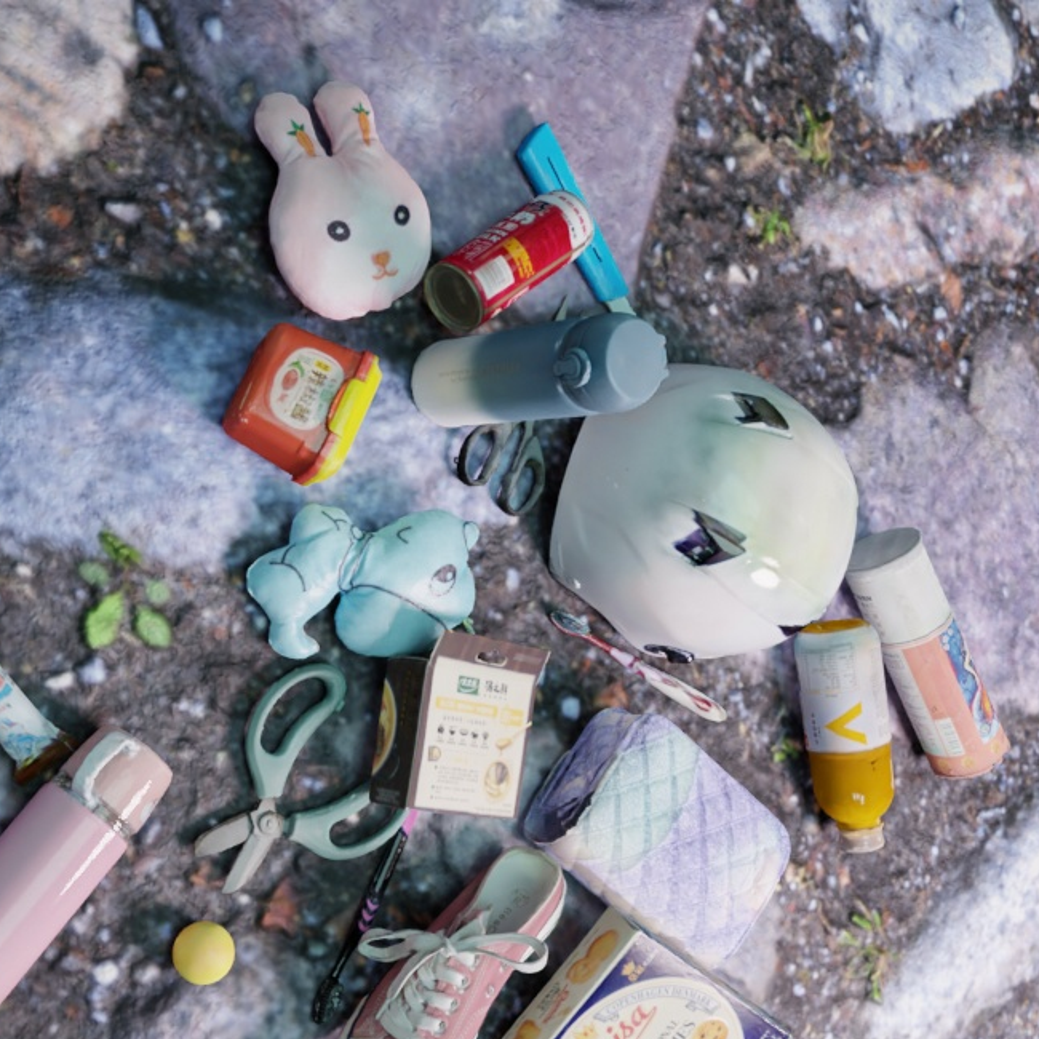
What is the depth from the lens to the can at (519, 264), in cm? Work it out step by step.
Edges: (431, 313), (586, 206)
Physical span across the line of sight ≈ 13.4 cm
Apparent span = √((586 − 431)² + (313 − 206)²) = 188 px
Focal length ≈ 1470 px
Distance from the camera = focal length × physical span ÷ apparent span = 1470 × 13.4 ÷ 188 = 104.8 cm
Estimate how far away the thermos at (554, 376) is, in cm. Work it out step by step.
Edges: (410, 384), (667, 357)
Physical span across the line of sight ≈ 17.1 cm
Apparent span = √((667 − 410)² + (384 − 357)²) = 258 px
Distance from the camera = focal length × physical span ÷ apparent span = 1470 × 17.1 ÷ 258 = 97.4 cm
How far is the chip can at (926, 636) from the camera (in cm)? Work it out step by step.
Edges: (874, 533), (978, 774)
Physical span across the line of sight ≈ 22.4 cm
Apparent span = √((978 − 874)² + (774 − 533)²) = 262 px
Distance from the camera = focal length × physical span ÷ apparent span = 1470 × 22.4 ÷ 262 = 125.7 cm
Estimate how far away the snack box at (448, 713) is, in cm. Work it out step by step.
Edges: (468, 632), (437, 811)
Physical span across the line of sight ≈ 12.7 cm
Apparent span = √((468 − 437)² + (811 − 632)²) = 182 px
Distance from the camera = focal length × physical span ÷ apparent span = 1470 × 12.7 ÷ 182 = 102.6 cm
